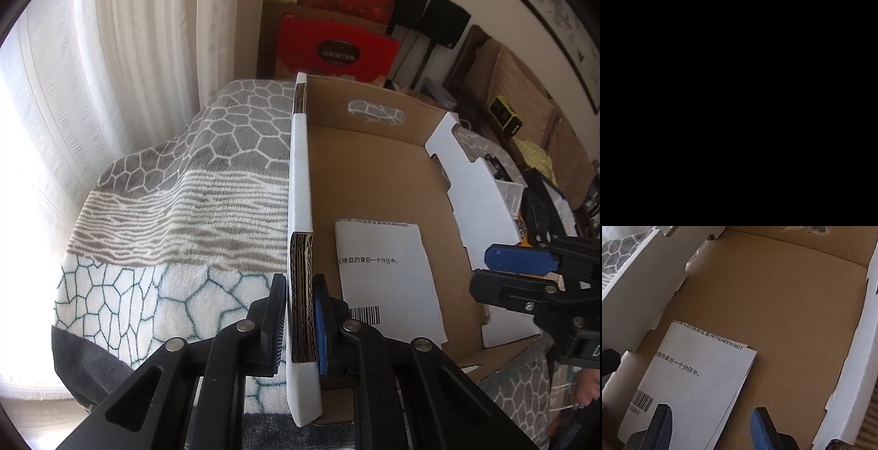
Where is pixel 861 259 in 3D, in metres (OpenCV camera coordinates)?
(0.119, -0.075, 0.215)

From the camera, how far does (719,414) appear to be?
0.18m

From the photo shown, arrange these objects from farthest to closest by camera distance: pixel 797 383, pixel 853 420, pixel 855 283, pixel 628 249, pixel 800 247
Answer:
pixel 628 249 → pixel 800 247 → pixel 855 283 → pixel 797 383 → pixel 853 420

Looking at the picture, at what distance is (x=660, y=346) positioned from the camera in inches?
8.17

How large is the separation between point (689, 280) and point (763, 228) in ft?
0.31

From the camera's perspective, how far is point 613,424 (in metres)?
0.18

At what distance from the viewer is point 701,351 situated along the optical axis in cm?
20.1

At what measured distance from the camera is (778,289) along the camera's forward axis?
0.727 ft

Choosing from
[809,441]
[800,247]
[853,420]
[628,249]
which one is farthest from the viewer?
[628,249]

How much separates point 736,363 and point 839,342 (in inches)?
3.33

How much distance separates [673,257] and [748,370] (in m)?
0.12

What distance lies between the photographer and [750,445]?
0.17 meters

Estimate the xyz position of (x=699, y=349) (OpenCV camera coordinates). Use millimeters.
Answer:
(-33, 9, 202)

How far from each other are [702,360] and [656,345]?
0.05 meters

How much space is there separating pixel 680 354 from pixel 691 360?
0.038 feet

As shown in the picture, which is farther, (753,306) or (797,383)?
(753,306)

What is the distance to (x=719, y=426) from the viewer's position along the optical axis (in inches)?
6.82

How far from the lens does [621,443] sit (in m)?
0.17

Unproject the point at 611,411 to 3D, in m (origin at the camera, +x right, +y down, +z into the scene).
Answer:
(-0.108, 0.062, 0.187)

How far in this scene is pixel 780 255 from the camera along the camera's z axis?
23.9cm

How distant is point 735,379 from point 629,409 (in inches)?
3.53

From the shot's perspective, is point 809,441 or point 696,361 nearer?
point 809,441

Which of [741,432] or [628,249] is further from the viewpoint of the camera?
[628,249]
